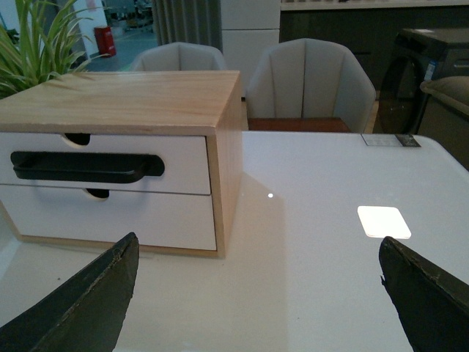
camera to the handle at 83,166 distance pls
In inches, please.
About 13.5 in from the camera.
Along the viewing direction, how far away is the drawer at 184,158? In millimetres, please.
It's 344 mm away.
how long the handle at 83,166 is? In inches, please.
7.4 in, roughly.
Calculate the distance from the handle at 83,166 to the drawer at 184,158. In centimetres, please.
About 12.0 cm, straight-line.
